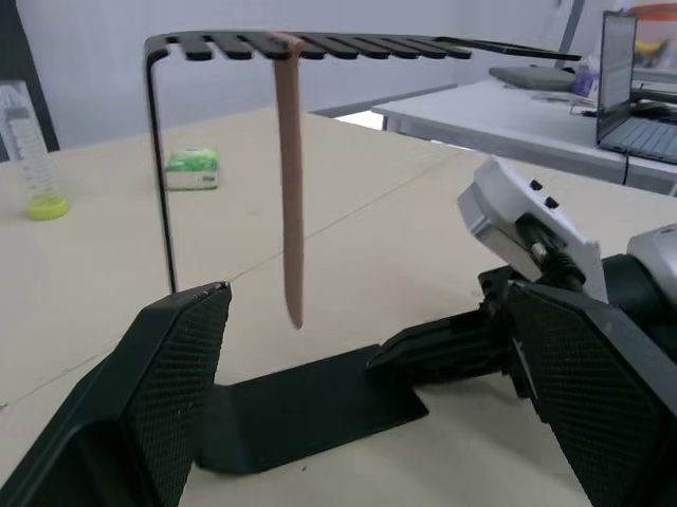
> Compute the norm of the vector from pixel (464,435) to the laptop at pixel (616,66). (in centimeters) Just the number.
94.5
> Estimate the camera's range to the laptop at pixel (616,66). (in centimeters) Just the number.
85.6
> Pick the nearer of pixel (270,411) and pixel (400,112).
pixel (270,411)
